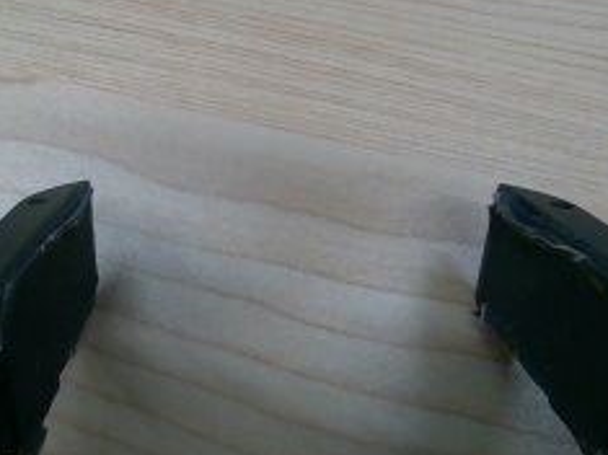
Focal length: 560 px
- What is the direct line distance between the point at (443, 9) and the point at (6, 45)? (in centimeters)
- 10.9 cm
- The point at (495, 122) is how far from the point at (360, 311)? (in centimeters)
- 5.5 cm
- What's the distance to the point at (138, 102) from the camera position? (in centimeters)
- 12.3 cm
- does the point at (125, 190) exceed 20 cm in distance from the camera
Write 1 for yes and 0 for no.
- 0
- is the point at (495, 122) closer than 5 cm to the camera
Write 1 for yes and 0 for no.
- 0
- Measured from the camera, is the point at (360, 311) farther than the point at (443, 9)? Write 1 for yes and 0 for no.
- 0
